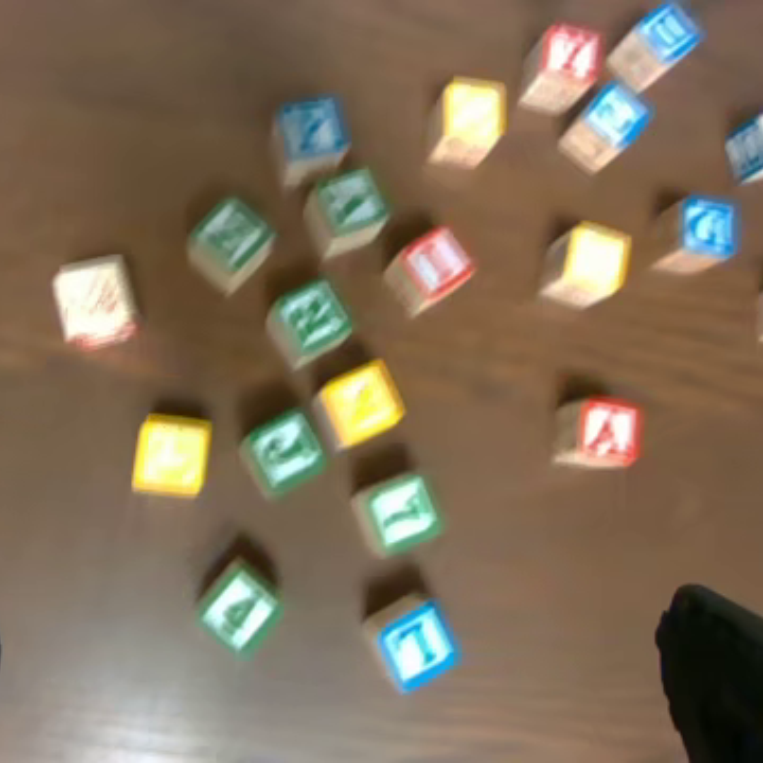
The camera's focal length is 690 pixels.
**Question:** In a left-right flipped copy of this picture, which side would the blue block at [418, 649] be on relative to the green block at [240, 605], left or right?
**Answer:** Left.

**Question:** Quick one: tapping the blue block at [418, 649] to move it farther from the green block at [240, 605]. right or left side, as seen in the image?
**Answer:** Left.

